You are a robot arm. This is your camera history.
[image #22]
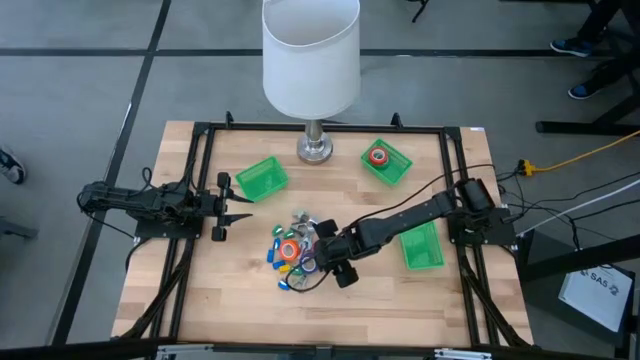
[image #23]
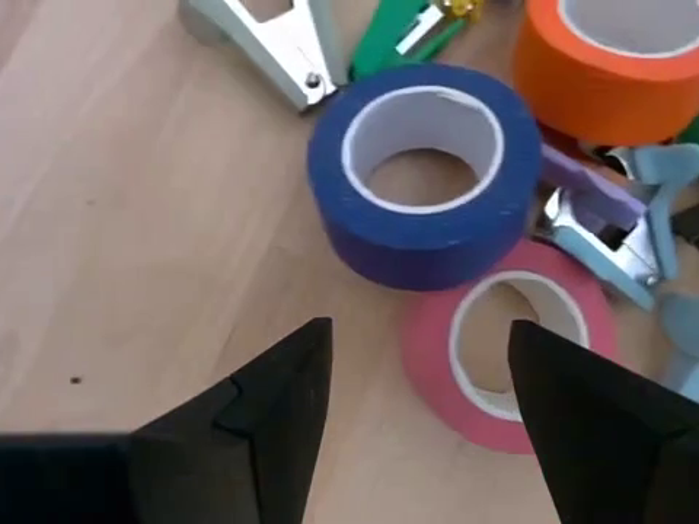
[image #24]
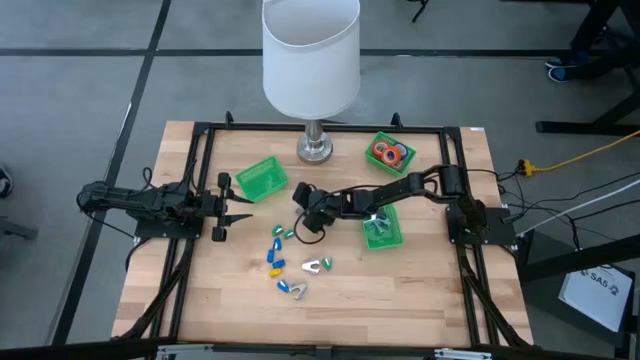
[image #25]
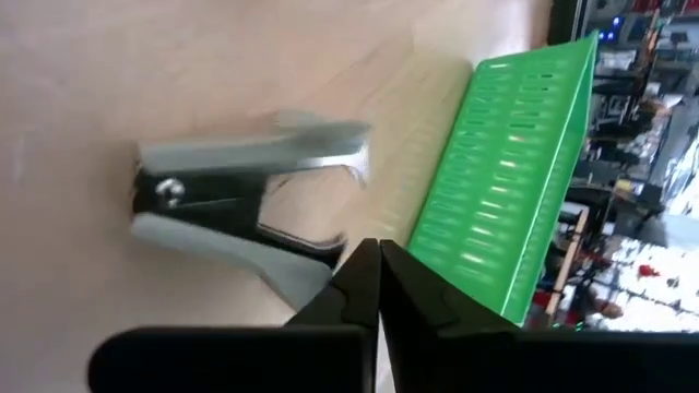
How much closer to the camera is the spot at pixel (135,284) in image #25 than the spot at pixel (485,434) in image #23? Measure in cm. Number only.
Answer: 4.8
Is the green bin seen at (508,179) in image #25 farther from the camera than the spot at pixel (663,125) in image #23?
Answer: Yes
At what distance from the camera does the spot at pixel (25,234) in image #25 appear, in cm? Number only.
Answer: 6.3
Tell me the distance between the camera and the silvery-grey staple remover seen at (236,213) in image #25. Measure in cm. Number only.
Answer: 8.5
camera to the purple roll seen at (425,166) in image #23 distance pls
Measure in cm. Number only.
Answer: 15.6
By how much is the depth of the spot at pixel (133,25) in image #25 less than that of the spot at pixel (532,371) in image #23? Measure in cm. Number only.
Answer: 2.3
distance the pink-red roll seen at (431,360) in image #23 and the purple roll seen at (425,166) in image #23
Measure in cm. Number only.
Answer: 6.5
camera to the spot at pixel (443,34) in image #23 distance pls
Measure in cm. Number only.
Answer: 14.9
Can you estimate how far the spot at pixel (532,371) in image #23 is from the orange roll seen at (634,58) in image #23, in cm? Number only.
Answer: 9.0
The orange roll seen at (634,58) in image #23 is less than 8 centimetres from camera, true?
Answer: No
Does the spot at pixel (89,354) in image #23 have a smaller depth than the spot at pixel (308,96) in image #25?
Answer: No
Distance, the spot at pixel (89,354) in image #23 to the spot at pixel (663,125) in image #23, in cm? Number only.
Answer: 17.8
